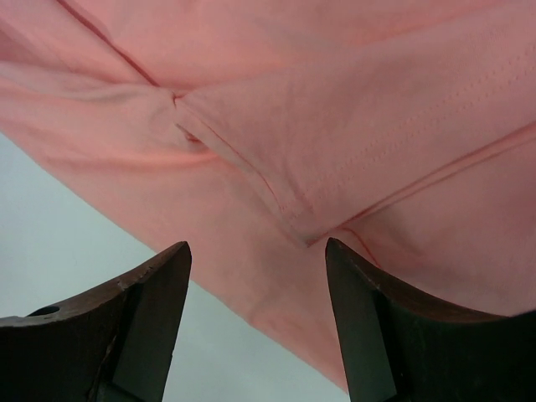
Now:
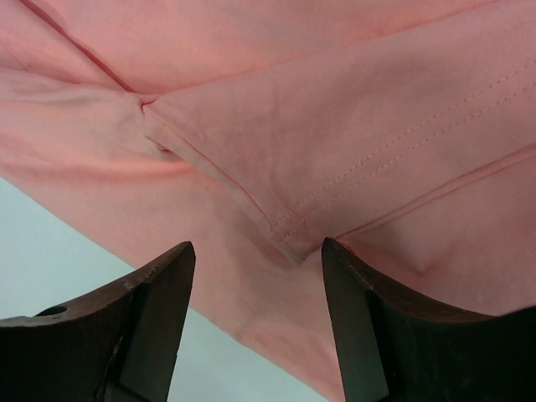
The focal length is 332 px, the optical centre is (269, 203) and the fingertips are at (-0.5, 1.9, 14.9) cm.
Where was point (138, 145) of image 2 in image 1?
[168, 136]
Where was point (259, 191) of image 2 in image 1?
[272, 174]
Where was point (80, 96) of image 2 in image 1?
[119, 94]
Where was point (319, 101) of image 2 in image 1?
[328, 95]
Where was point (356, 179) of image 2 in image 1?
[361, 164]
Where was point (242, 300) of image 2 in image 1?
[255, 282]
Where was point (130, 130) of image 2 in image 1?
[162, 121]
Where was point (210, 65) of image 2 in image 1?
[234, 66]
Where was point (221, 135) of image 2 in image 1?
[241, 123]
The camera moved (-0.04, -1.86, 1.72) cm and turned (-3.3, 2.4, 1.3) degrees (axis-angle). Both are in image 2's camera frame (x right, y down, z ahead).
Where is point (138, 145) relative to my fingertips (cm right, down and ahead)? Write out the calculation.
Match in image 1: (168, 136)
Lens distortion: small
Without the rotation = (168, 136) rotated by (3.3, -2.4, -1.3) degrees = (149, 117)
Disparity in y = 117 - 145 = -28 px
Pixels from centre = 117 - 203 = -86 px
Depth = (focal length · move down - pixels from centre · move ahead) / disparity = (332 · (-1.86) - (-86) · 1.72) / (-28) = (-617.52 - (-147.92)) / (-28) = -469.6 / (-28) = 16.8 cm
Right of the camera = (x - centre x) · depth / focal length = (138 - 269) · 16.8 / 332 = -6.6 cm
Down from the camera = (y - centre y) · depth / focal length = (145 - 203) · 16.8 / 332 = -2.9 cm
Offset = (right, down, depth) - fingertips = (-6.6, -2.9, 16.8) - (-0.5, 1.9, 14.9) = (-6.1, -4.8, 1.9) cm
Between the fingers? no
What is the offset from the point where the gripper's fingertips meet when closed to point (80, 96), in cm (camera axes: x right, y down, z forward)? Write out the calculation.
Match in image 1: (119, 94)
Lens distortion: small
Without the rotation = (119, 94) rotated by (3.3, -2.4, -1.3) degrees = (96, 74)
Disparity in y = 74 - 96 = -22 px
Pixels from centre = 74 - 203 = -129 px
Depth = (focal length · move down - pixels from centre · move ahead) / disparity = (332 · (-1.86) - (-129) · 1.72) / (-22) = (-617.52 - (-221.88)) / (-22) = -395.64 / (-22) = 18.0 cm
Right of the camera ≈ -10.4 cm
Down from the camera ≈ -5.9 cm
Offset = (right, down, depth) - fingertips = (-10.4, -5.9, 18.0) - (-0.5, 1.9, 14.9) = (-9.9, -7.8, 3.1) cm
Between the fingers? no
